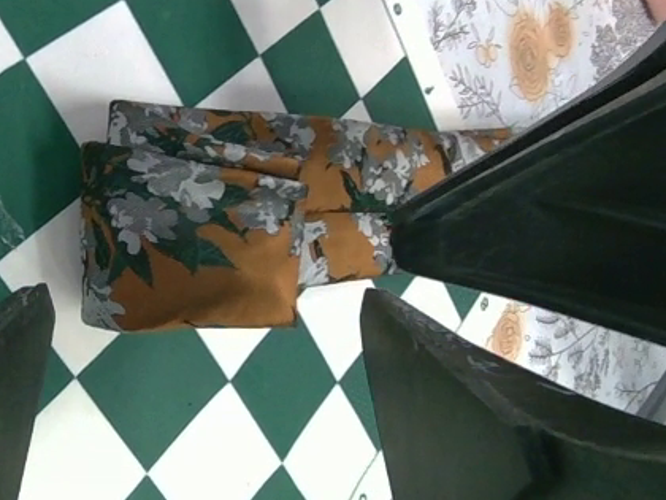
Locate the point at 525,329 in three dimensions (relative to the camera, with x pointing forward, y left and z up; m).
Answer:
(0.358, -0.092, -0.038)

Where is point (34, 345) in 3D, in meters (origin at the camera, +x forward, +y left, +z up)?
(0.126, 0.058, -0.019)

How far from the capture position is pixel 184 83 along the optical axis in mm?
198

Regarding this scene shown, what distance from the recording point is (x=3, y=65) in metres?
0.155

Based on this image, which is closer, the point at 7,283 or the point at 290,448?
the point at 7,283

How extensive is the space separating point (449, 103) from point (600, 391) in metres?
0.214

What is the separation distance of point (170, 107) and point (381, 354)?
94mm

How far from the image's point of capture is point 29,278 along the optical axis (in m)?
0.161

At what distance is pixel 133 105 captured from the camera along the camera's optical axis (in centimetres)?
17.5

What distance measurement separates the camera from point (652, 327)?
162mm

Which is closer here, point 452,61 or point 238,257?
point 238,257

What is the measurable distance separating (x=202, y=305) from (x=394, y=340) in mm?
50

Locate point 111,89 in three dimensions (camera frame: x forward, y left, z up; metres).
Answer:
(0.178, 0.060, 0.044)

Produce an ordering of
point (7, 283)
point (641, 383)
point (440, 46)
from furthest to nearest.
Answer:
point (641, 383) → point (440, 46) → point (7, 283)

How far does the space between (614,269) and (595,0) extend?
320mm

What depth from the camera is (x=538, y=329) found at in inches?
14.56

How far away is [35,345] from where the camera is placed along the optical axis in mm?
128

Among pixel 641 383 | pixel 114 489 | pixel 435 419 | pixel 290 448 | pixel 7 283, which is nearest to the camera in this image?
pixel 435 419

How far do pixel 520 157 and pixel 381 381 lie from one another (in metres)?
0.063

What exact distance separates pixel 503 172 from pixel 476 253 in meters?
0.020

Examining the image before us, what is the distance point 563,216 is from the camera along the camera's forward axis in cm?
16.3

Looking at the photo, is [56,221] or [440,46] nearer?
[56,221]

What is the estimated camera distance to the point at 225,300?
0.157 m
